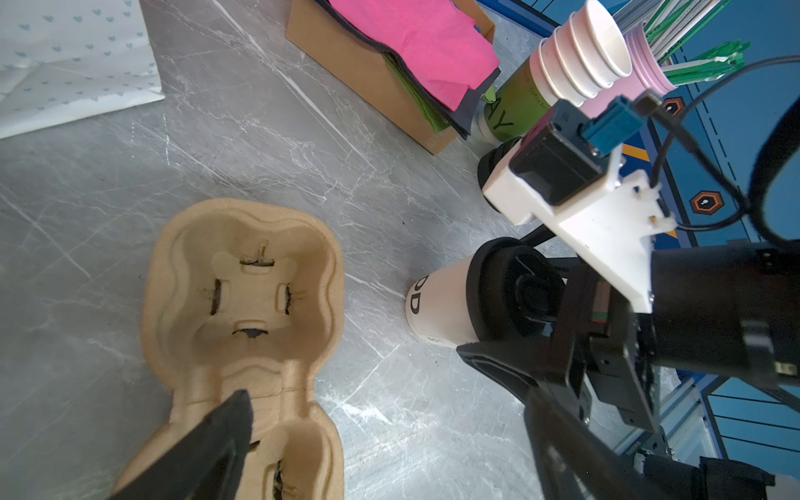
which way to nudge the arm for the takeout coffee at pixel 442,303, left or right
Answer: From what I can see, right.
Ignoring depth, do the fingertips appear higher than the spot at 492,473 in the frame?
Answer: Yes.
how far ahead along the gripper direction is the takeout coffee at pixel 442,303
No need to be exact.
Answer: About 0.12 metres, forward only.
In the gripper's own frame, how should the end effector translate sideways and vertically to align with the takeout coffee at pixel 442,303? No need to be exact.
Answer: It's 0.05 metres to the right and 0.06 metres down in the gripper's frame.
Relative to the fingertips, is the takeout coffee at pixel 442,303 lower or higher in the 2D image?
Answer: In the 2D image, the takeout coffee at pixel 442,303 appears higher than the fingertips.
